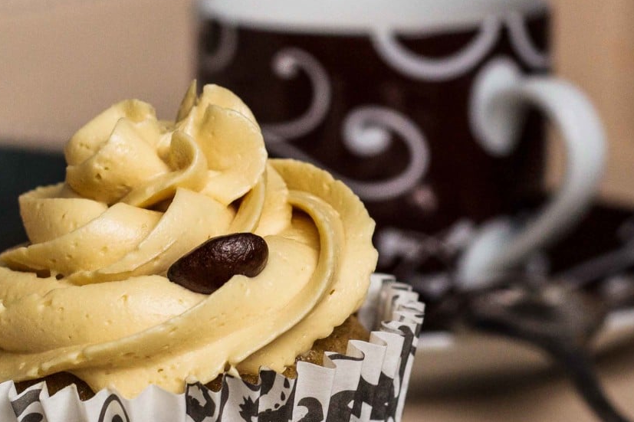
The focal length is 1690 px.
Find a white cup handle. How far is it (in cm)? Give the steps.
Pixel: (502, 137)
Edge pixels: (491, 282), (546, 78)
Apparent span = sqrt((546 - 491)^2 + (282 - 78)^2) = 211 px
Real span: about 3.9 cm
Depth = focal length * real span / apparent span = 1690 * 3.9 / 211 = 31.2 cm
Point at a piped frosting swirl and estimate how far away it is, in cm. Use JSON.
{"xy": [142, 235], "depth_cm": 23.4}
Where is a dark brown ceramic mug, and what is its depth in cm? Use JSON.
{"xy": [412, 105], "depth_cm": 30.9}
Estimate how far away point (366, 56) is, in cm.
30.7
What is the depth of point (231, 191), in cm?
24.0
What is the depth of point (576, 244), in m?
0.33
